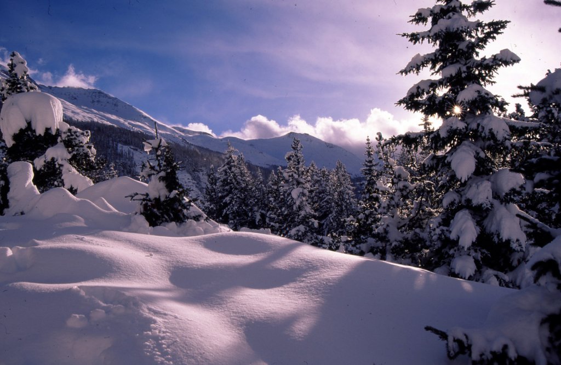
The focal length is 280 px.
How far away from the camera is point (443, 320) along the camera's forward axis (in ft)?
14.3

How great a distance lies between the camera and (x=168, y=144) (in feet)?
40.3

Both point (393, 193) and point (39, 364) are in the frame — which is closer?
point (39, 364)

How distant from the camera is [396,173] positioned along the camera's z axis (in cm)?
1420

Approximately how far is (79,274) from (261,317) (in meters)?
3.20

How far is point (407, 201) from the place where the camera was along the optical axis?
46.9 feet

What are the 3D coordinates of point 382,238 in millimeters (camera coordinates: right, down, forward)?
(4765, 2606, 13242)

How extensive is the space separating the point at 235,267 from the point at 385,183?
462 inches

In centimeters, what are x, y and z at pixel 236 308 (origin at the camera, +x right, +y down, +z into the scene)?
(-70, 201, 451)

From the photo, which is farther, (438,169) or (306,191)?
(306,191)

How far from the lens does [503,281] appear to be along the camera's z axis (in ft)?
27.8

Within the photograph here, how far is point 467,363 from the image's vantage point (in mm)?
3461

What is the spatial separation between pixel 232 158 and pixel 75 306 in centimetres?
2936

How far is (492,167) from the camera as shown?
9.25m

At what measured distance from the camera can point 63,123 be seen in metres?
19.2

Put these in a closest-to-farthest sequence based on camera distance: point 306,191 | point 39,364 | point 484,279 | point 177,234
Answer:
point 39,364 < point 484,279 < point 177,234 < point 306,191

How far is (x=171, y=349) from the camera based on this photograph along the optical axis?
3312 millimetres

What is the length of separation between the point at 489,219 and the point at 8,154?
1055 inches

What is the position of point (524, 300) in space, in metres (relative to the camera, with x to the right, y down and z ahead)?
(2.86, 1.39, 3.34)

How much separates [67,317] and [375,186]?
14.1 metres

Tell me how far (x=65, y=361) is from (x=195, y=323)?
1.43 metres

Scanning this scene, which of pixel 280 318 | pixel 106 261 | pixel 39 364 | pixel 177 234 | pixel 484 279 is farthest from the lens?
pixel 177 234

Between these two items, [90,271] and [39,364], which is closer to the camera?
[39,364]
